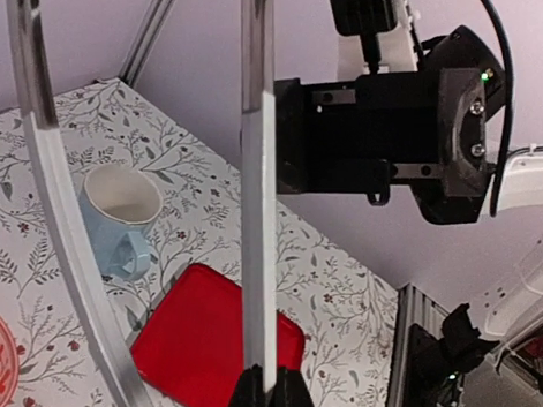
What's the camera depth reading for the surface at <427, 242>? About 711 millimeters.
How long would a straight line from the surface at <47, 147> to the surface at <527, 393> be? About 1033 millimeters.
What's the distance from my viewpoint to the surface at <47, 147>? About 70 millimeters.
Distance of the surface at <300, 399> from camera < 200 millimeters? Yes.
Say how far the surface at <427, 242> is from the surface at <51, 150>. About 731 millimeters.
